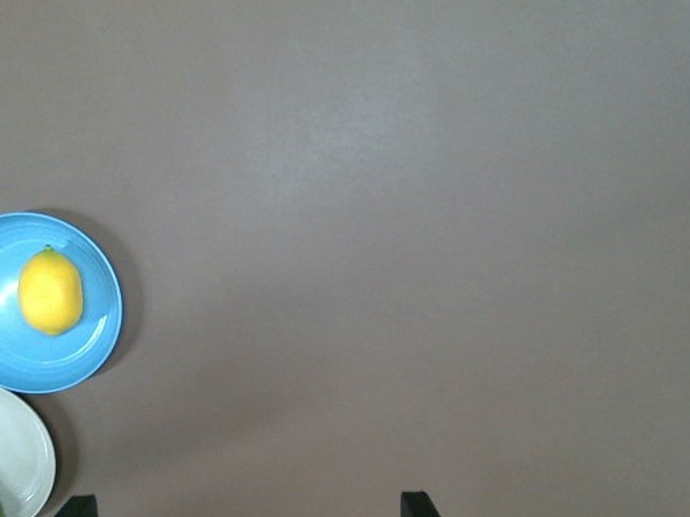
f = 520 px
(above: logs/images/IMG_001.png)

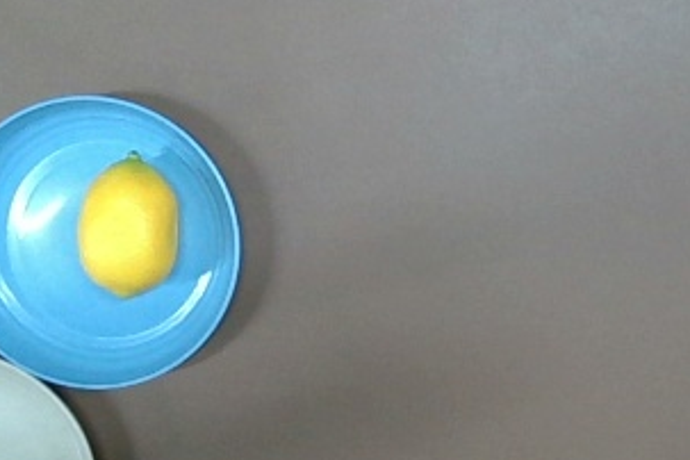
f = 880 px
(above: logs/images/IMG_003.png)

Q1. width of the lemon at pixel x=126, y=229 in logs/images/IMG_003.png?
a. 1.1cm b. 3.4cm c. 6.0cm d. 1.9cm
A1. c

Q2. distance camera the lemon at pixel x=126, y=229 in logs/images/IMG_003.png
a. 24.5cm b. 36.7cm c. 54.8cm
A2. c

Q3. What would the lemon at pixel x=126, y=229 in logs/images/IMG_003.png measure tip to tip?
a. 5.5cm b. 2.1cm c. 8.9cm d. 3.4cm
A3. c

